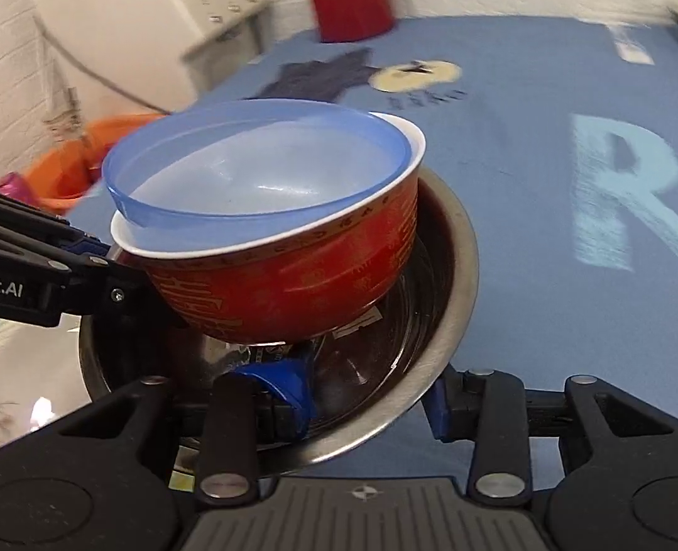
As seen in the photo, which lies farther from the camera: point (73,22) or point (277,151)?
point (73,22)
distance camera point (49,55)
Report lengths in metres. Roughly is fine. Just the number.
0.88
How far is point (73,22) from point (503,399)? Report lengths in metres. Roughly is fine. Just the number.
1.00
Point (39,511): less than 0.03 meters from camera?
No.
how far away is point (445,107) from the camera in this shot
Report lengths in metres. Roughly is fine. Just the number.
0.44
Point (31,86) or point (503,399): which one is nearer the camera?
point (503,399)
